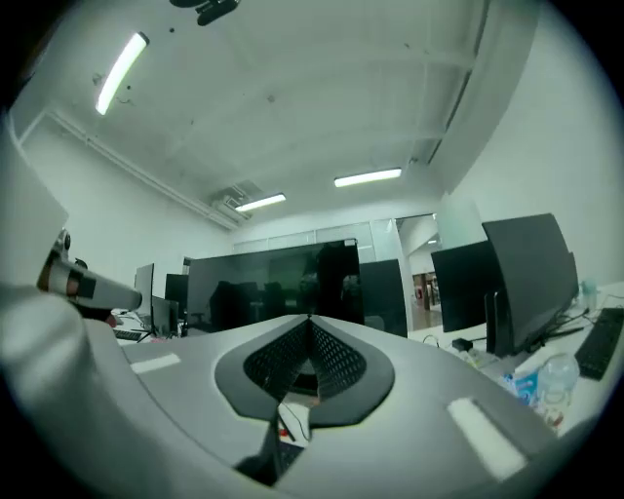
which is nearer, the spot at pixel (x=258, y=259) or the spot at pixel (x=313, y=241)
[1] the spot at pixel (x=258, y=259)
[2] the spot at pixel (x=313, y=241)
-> [1]
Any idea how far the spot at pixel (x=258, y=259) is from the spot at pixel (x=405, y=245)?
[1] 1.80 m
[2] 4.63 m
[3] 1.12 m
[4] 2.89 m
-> [4]
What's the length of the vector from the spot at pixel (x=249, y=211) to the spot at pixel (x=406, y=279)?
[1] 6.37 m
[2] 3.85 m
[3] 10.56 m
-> [2]
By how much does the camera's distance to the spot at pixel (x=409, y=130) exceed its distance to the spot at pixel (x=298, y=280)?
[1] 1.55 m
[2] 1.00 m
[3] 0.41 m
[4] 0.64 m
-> [1]
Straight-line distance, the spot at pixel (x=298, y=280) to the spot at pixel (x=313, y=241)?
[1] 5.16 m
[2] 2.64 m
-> [2]
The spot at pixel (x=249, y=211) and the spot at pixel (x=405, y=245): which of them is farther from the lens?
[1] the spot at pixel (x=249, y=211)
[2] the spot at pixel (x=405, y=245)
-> [1]
